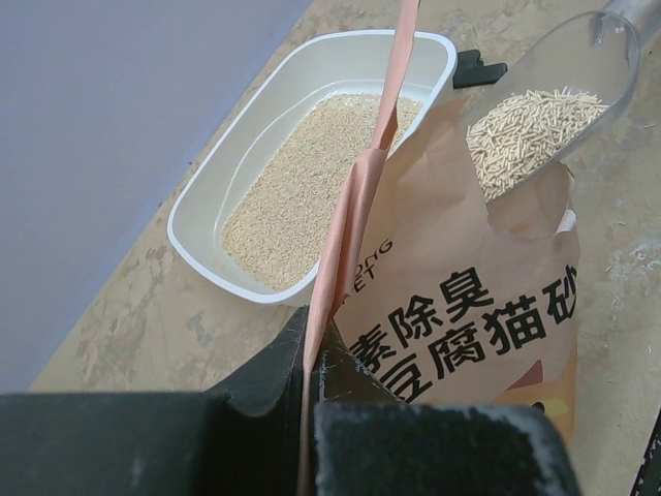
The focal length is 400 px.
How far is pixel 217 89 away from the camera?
749 millimetres

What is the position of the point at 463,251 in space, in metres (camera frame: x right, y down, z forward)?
(0.057, 0.000, 0.182)

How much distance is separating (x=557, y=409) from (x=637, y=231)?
0.197m

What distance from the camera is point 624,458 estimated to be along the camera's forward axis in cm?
26.6

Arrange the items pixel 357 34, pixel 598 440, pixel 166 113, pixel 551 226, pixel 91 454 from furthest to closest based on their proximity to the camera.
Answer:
pixel 166 113 > pixel 357 34 > pixel 598 440 > pixel 551 226 > pixel 91 454

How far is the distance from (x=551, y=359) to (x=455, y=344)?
2.19 inches

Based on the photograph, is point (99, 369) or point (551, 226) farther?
point (99, 369)

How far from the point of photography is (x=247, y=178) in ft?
1.896

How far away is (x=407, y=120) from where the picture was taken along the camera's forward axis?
505mm

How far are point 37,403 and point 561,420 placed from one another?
0.254 m

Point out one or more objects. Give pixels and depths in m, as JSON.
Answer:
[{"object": "orange-pink bag", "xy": [454, 310], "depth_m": 0.191}]

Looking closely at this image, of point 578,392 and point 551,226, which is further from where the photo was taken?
point 578,392

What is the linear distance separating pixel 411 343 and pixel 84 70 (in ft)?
2.139

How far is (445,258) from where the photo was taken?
18.2 cm

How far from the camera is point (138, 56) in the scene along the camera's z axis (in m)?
0.638

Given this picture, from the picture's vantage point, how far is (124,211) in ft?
2.256

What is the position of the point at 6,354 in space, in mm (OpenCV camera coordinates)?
(-513, 161, 619)

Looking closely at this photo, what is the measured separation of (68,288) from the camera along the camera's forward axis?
65.7 cm
